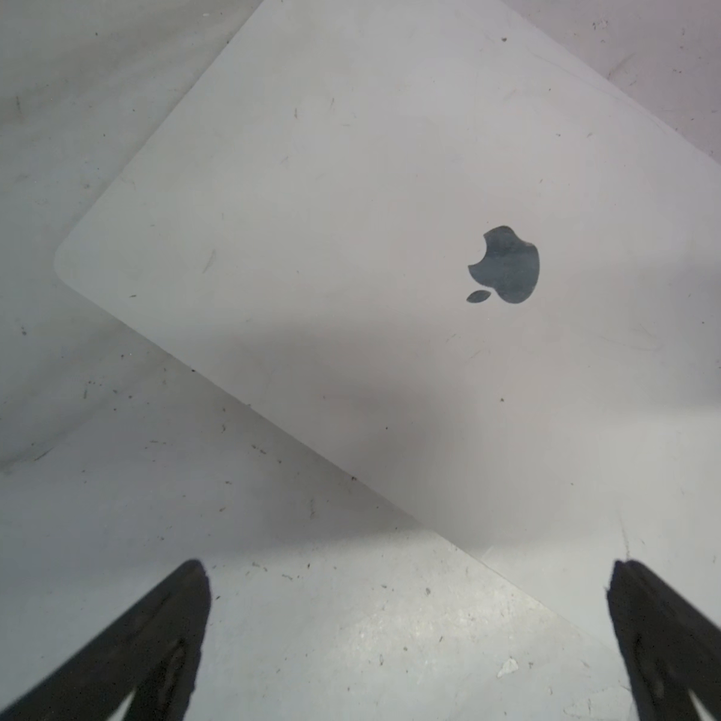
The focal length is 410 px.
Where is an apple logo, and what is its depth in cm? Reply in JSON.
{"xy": [504, 271], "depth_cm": 17.8}
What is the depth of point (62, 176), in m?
0.170
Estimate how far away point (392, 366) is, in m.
0.166
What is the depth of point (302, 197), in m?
0.172
